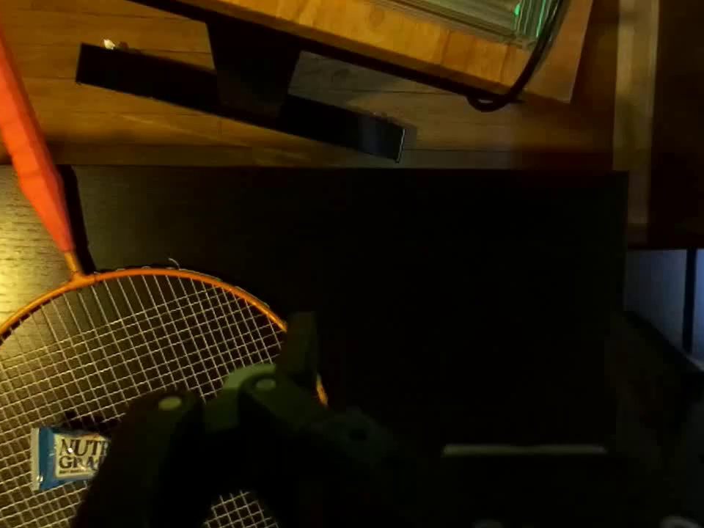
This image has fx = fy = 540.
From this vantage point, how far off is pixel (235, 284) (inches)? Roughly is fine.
18 in.
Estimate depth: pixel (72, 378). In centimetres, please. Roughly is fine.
44 cm.
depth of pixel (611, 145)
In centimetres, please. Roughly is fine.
130 cm.
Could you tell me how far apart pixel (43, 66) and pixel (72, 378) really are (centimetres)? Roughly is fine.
86 cm.
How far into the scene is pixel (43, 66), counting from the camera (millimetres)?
1053 mm.
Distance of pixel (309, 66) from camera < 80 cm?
No.
